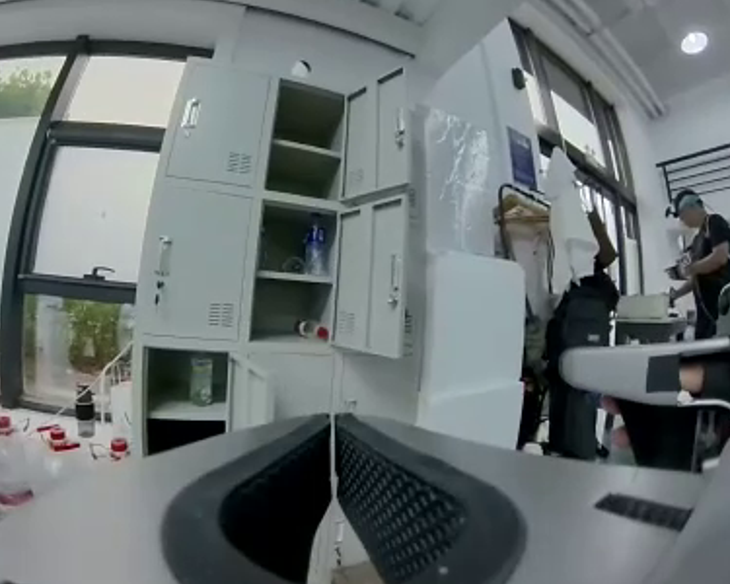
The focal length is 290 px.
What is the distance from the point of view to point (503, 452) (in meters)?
0.082

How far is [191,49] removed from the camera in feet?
4.350

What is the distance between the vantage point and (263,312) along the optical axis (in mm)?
1152

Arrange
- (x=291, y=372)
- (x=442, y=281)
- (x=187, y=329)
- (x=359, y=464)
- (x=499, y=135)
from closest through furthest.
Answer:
(x=359, y=464)
(x=187, y=329)
(x=291, y=372)
(x=442, y=281)
(x=499, y=135)

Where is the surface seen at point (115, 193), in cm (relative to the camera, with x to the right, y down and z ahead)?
(-128.5, -50.1, 116.2)

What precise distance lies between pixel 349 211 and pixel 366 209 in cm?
8.1

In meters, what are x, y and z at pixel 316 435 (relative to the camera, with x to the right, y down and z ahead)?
(-0.016, 0.051, 0.099)

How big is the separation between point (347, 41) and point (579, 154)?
10.521 ft

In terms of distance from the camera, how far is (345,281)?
35.50 inches

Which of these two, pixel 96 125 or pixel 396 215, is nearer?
pixel 396 215

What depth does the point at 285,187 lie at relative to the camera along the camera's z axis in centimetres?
112.2

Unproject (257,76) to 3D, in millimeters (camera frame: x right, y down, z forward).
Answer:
(-348, -728, 804)

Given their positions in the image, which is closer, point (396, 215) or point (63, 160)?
point (396, 215)

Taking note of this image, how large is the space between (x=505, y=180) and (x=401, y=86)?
1.441 metres

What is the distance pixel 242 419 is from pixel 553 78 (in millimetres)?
5090

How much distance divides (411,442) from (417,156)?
3.752 feet

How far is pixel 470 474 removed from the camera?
7.1 cm

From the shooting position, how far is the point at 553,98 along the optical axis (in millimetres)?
3074

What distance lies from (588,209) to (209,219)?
1.765 meters

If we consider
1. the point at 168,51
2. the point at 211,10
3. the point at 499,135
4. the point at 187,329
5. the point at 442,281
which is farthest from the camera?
the point at 499,135

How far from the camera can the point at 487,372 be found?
3.638ft

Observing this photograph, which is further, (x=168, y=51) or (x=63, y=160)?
(x=168, y=51)

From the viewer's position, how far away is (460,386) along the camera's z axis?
41.19 inches
